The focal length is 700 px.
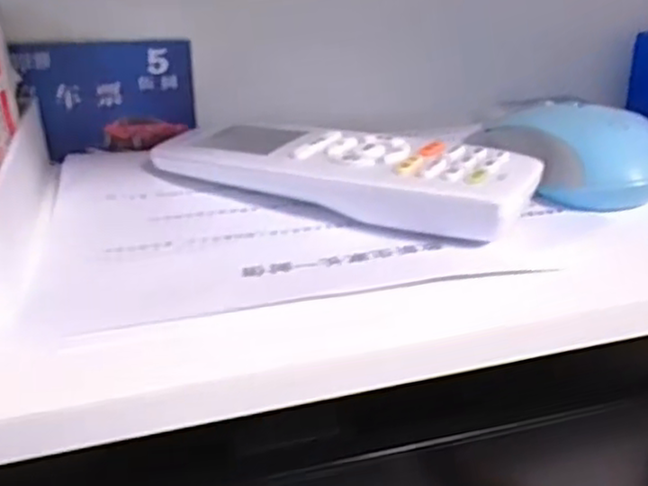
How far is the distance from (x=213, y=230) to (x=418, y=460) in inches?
17.57

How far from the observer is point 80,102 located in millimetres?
317

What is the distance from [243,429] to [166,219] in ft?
1.329

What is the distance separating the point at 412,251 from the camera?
245mm

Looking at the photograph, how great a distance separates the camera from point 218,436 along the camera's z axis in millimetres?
637

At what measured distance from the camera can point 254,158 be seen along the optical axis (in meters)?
0.281

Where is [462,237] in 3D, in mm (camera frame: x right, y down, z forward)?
(50, -2, 250)

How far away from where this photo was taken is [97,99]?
1.045 ft

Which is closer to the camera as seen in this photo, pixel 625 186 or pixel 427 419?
pixel 625 186

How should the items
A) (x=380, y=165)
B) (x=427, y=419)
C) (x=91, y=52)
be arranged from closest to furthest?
(x=380, y=165) < (x=91, y=52) < (x=427, y=419)

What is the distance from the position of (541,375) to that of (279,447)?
25.2 cm

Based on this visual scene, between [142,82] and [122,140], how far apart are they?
0.096 ft

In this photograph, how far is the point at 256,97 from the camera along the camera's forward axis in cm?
100.6

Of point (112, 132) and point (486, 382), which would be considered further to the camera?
point (486, 382)

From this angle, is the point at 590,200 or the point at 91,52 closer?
the point at 590,200

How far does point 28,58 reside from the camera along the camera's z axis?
0.301 metres

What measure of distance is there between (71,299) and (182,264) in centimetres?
3.8

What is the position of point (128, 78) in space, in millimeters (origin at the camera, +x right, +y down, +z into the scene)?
(-88, -74, 318)

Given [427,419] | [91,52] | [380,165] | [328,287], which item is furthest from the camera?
[427,419]

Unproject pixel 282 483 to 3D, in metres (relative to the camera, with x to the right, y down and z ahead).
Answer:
(-0.038, 0.218, 0.633)

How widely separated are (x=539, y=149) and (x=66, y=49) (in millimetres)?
207

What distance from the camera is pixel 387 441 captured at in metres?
0.647

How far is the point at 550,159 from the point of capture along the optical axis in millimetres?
281
